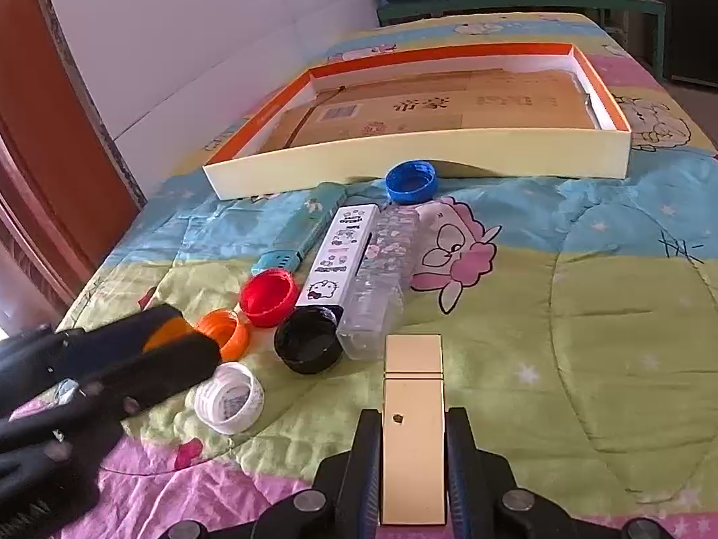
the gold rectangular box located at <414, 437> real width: 1.8 cm
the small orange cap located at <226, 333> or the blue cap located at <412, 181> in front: The small orange cap
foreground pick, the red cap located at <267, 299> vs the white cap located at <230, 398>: The white cap
